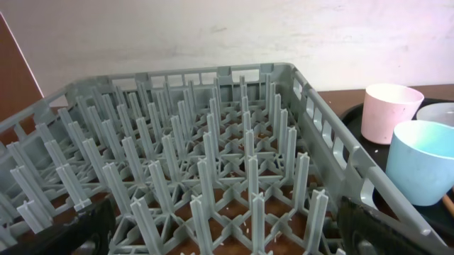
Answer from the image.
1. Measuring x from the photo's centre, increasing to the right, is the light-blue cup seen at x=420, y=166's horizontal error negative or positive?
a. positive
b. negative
a. positive
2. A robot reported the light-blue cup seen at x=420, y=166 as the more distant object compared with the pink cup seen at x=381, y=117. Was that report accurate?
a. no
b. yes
a. no
